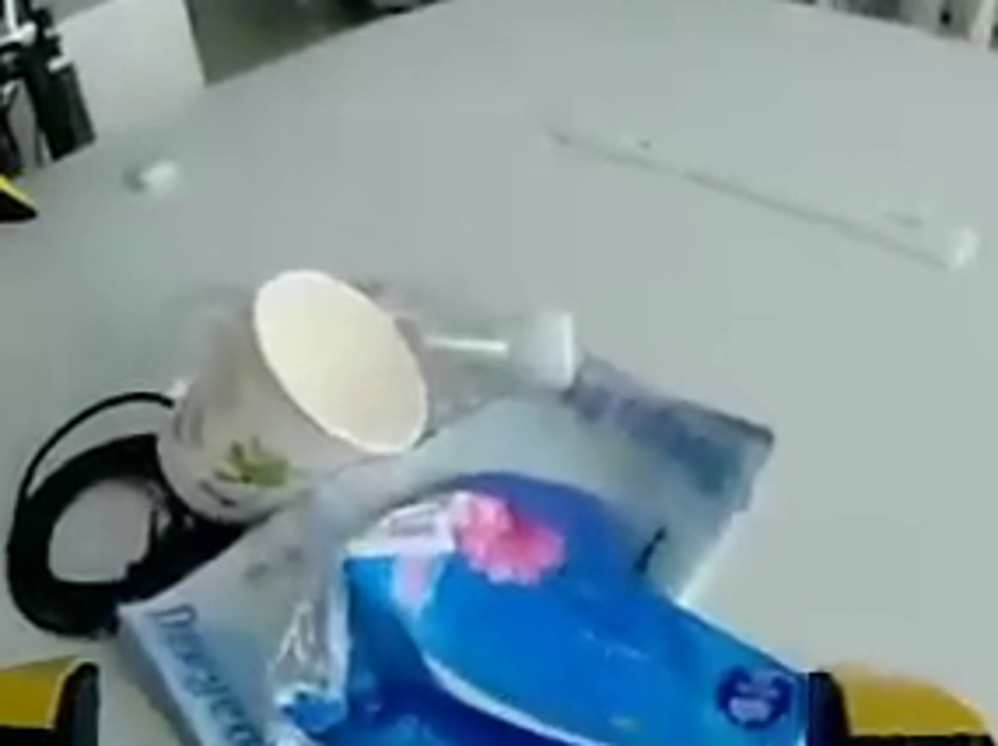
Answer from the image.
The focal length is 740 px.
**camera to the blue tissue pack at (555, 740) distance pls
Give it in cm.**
Roughly 16.0 cm.

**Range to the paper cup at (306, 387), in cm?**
It's roughly 22.1 cm from the lens.

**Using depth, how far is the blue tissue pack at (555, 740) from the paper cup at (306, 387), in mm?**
Best guess: 124 mm.

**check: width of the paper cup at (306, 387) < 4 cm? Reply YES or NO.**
NO

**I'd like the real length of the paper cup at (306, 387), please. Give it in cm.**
Best guess, 9.6 cm.

